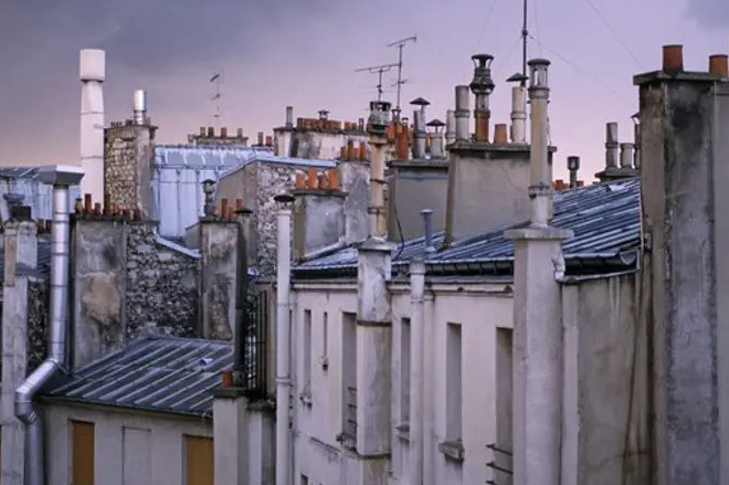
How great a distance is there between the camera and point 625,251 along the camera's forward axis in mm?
13892

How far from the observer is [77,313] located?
33.5 metres

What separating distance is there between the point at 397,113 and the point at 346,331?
41.5 ft

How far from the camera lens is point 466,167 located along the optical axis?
68.6 ft

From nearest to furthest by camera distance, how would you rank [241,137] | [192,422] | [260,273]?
[192,422], [260,273], [241,137]

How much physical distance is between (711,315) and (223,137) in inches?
1680

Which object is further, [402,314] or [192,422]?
[192,422]

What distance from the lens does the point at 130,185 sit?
1860 inches

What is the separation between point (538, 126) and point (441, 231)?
10.1 metres

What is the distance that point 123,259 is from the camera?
34340 millimetres

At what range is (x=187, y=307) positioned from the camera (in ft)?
118

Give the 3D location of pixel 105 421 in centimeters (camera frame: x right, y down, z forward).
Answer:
(-527, 364, 3180)

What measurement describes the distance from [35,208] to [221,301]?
655 inches

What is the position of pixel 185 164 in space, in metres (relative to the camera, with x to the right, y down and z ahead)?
(-5.58, -2.44, 48.65)

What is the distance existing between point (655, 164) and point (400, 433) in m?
6.68

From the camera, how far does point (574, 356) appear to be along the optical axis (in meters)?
13.6

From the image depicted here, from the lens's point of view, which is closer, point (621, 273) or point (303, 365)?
point (621, 273)

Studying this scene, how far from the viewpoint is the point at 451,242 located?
20798 millimetres

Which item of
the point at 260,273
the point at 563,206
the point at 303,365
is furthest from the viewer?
the point at 260,273

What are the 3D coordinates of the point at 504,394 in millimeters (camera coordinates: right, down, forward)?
(1417, 1546, 15861)

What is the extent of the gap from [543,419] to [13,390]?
2126 centimetres

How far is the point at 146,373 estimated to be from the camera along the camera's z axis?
32.4 m

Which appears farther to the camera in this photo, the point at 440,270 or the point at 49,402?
the point at 49,402
